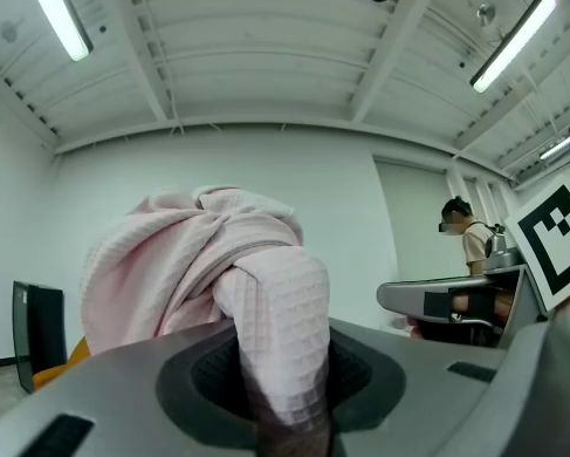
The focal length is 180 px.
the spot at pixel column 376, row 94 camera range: 1.34 m
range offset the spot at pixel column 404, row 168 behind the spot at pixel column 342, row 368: 2.05 m
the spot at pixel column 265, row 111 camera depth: 1.53 m
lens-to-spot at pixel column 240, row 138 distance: 1.62 m
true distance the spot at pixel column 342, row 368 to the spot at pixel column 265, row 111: 1.90 m
